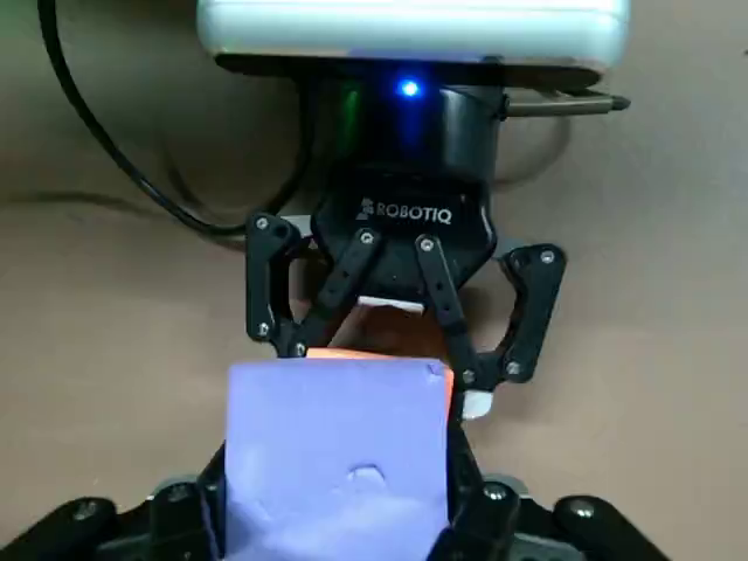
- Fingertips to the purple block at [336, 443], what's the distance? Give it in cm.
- 3.8 cm
